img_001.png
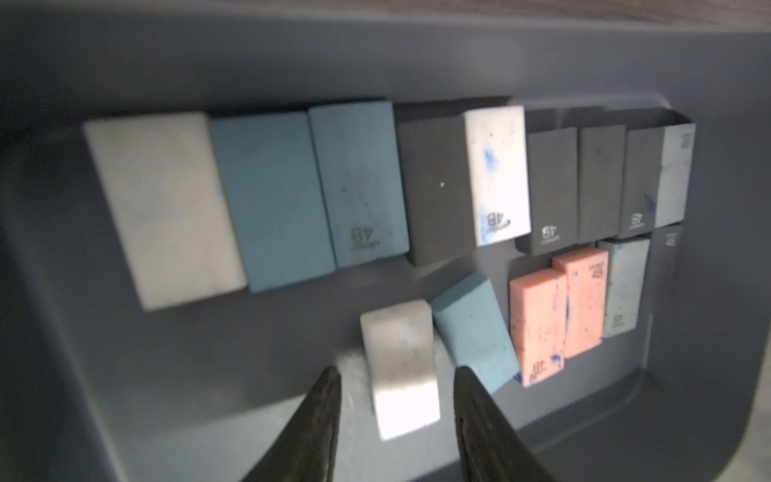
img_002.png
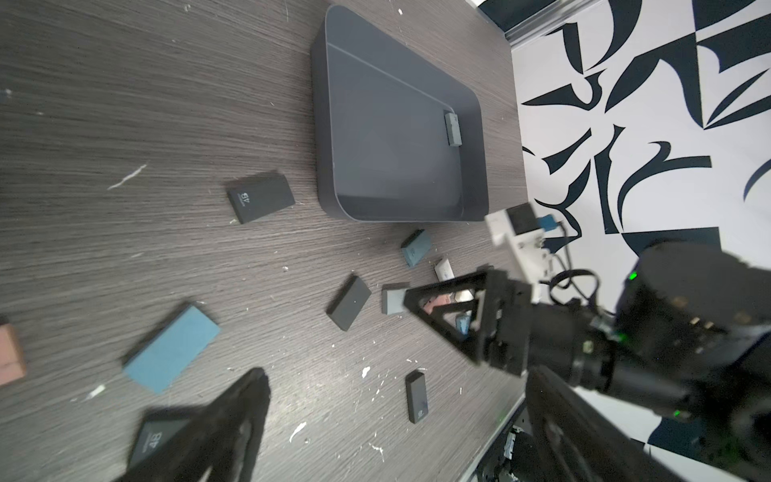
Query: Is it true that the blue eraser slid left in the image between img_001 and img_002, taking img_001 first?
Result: yes
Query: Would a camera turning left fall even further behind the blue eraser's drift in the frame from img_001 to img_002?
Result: no
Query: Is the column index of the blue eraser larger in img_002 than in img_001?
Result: no
